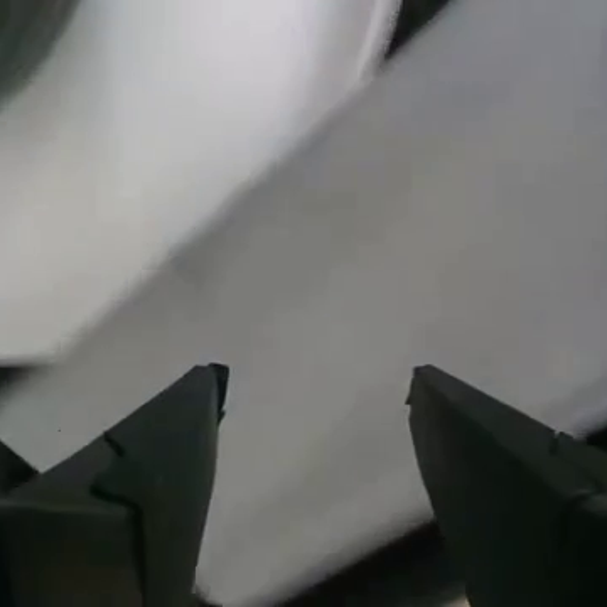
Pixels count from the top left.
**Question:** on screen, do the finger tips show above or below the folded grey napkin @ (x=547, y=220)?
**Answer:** below

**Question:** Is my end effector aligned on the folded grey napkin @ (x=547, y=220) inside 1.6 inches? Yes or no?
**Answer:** no

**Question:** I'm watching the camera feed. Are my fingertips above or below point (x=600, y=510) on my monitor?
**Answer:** above

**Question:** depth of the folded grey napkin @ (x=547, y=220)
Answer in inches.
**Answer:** 5.9

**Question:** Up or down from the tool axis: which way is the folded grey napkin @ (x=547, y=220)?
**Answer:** up

